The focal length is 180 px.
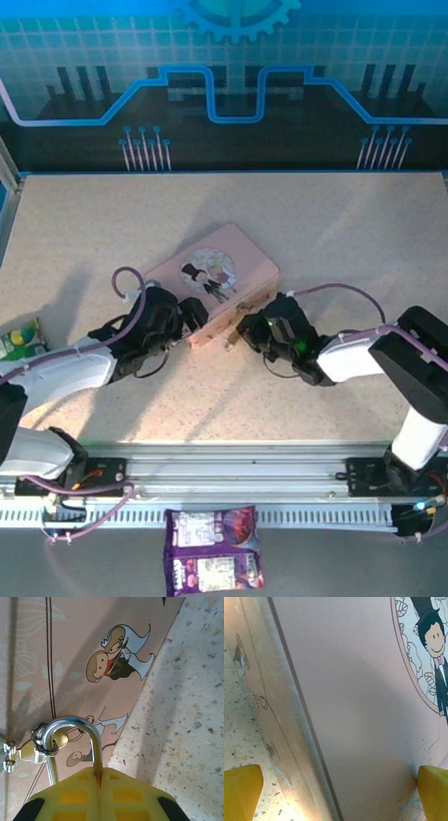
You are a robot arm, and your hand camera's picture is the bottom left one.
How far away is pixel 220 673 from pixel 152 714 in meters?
0.04

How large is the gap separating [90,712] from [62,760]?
1.39 inches

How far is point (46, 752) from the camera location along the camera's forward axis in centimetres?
8.0

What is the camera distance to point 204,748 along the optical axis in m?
0.08

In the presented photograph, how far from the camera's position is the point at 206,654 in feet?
0.26

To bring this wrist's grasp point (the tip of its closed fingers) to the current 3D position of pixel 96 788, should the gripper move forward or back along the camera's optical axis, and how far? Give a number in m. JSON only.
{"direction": "back", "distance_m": 0.023}

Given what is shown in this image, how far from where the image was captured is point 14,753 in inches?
3.02

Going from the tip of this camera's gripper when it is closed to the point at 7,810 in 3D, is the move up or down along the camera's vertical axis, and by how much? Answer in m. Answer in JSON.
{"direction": "down", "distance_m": 0.025}

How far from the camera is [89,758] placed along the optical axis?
0.402 ft

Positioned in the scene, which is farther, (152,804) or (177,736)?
(177,736)

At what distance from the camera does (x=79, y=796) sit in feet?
0.23

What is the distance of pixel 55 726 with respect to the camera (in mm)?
77

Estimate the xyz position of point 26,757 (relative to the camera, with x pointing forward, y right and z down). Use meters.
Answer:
(0.083, -0.041, 0.023)

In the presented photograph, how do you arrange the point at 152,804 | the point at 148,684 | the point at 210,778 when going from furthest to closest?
1. the point at 148,684
2. the point at 210,778
3. the point at 152,804

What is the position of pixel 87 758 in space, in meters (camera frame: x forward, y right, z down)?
(0.121, -0.016, 0.033)

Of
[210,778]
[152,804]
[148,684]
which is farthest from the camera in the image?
[148,684]

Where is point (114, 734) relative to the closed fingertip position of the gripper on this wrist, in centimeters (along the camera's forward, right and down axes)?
(2.6, 0.7, -1.9)

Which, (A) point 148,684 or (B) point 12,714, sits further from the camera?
(A) point 148,684

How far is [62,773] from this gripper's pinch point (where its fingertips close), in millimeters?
33

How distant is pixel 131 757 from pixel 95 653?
70 millimetres

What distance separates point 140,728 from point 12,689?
73 millimetres

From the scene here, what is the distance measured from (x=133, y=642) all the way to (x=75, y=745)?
0.211 feet

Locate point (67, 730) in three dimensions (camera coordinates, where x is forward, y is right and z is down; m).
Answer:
(0.094, -0.023, 0.011)

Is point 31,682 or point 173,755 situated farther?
point 173,755

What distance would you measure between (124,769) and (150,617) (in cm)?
9.1

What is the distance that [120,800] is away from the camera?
7.1 centimetres

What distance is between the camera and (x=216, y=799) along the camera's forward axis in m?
0.08
